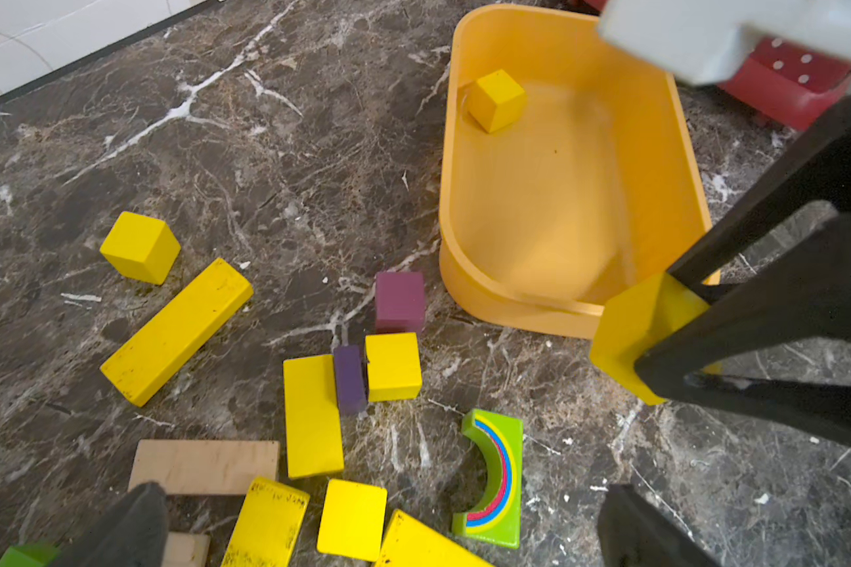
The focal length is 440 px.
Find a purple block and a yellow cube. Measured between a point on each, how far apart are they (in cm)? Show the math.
Purple block: at (398, 286), depth ≈ 27.4 cm
Yellow cube: at (140, 248), depth ≈ 27.3 cm
Difference in the image plane ≈ 16.1 cm
Depth difference = 27.4 − 27.3 = 0.1 cm
Total distance = √(difference in the image plane² + depth difference²) = √(16.1² + 0.1²) = 16.1 cm
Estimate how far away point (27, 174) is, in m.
0.326
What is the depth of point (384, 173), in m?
0.350
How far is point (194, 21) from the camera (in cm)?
41.8
